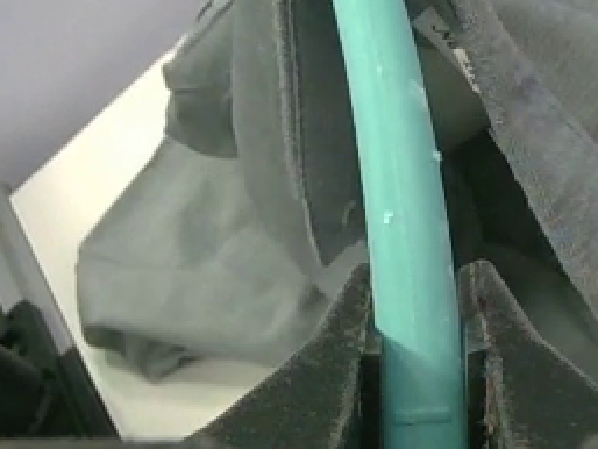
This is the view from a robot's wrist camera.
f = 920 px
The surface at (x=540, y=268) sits 390 millimetres from the camera.
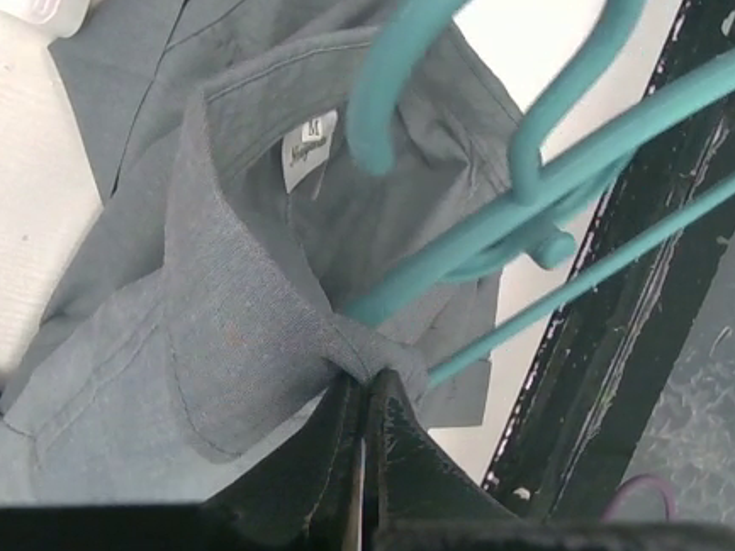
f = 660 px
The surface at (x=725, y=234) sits 458 millimetres from the camera.
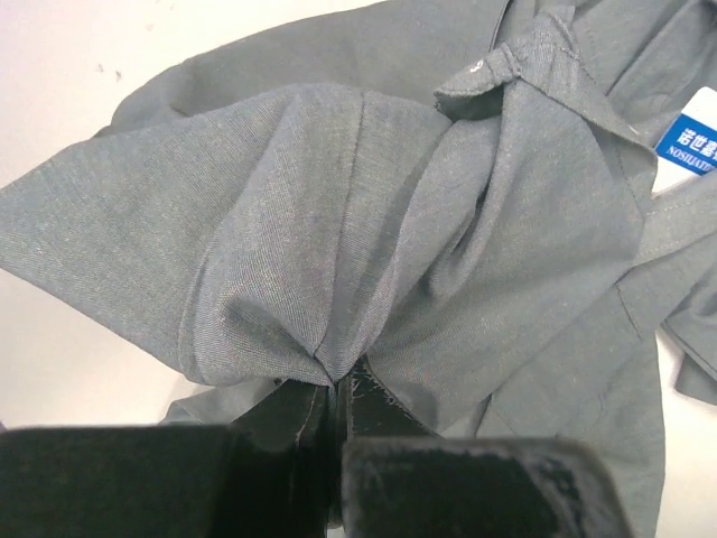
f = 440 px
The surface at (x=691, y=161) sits 223 millimetres from the camera.
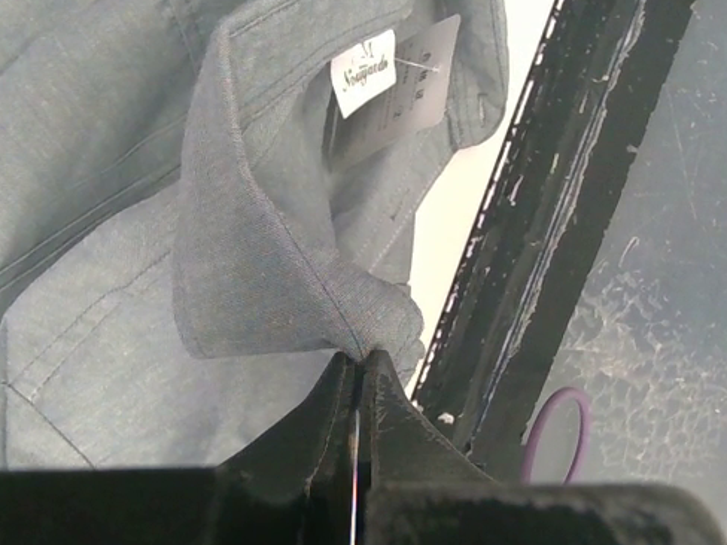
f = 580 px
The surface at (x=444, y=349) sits 385 millimetres from the camera.
